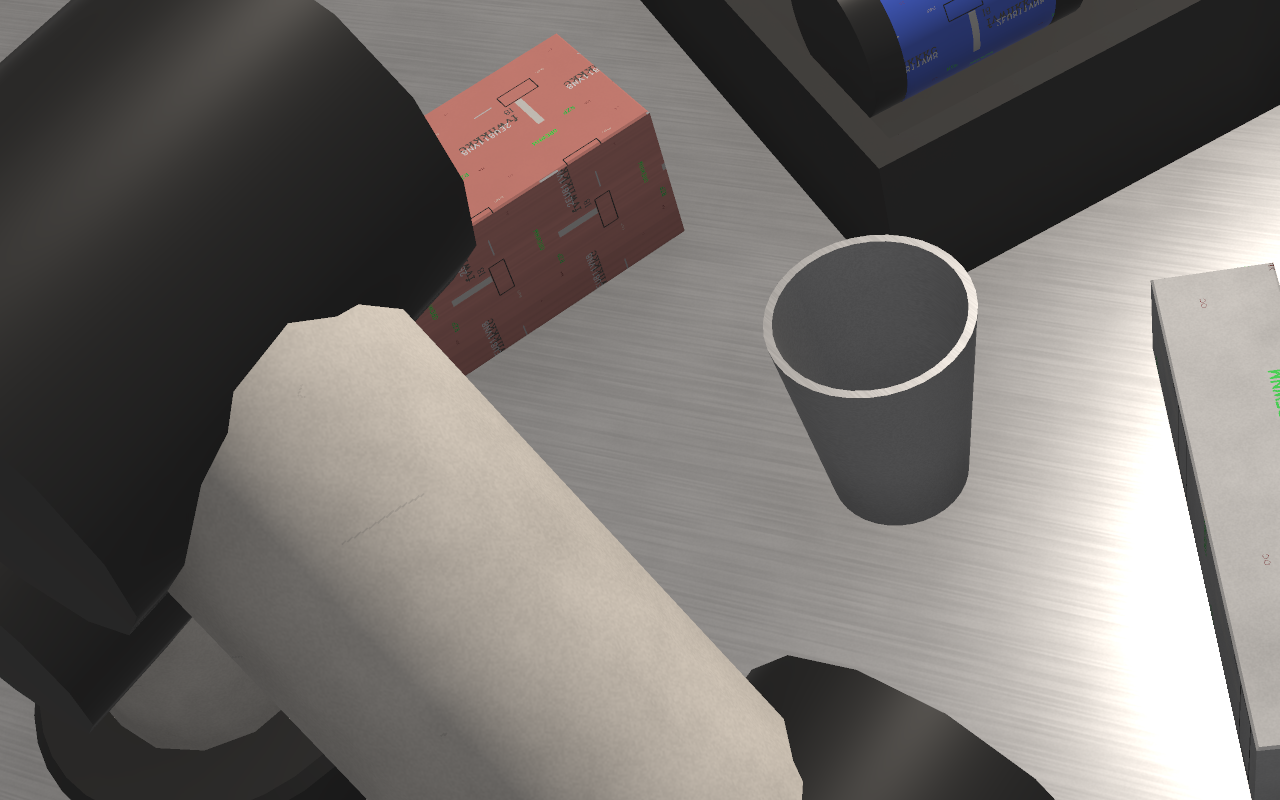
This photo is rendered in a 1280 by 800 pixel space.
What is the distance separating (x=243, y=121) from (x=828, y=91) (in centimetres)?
36.6

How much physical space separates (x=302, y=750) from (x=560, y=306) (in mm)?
225

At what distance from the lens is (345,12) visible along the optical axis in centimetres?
93.9

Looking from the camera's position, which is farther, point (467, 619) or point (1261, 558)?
point (1261, 558)

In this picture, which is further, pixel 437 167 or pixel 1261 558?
pixel 1261 558

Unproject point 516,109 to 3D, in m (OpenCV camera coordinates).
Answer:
(-0.049, -0.115, 0.760)

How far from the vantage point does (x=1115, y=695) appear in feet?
2.031

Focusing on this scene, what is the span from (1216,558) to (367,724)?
30.7 centimetres

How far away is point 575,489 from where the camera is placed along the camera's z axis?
2.367 ft

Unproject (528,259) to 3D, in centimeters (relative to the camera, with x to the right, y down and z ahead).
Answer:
(-4.4, -5.5, 75.1)

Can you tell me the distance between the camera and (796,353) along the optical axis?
0.658m

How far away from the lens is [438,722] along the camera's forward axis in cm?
39.6

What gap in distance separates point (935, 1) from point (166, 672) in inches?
15.46

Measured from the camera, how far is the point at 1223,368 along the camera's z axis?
64.2 cm

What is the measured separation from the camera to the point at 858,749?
16.62 inches

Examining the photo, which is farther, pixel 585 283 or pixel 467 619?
pixel 585 283

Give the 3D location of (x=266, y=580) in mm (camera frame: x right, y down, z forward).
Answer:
(-77, 37, 394)

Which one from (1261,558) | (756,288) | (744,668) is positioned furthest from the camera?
(756,288)

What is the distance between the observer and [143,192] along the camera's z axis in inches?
14.83

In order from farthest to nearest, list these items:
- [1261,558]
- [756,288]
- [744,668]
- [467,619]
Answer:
[756,288], [744,668], [1261,558], [467,619]

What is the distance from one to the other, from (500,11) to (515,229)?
0.212m

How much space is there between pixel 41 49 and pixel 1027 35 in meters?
0.496

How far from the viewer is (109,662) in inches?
21.77
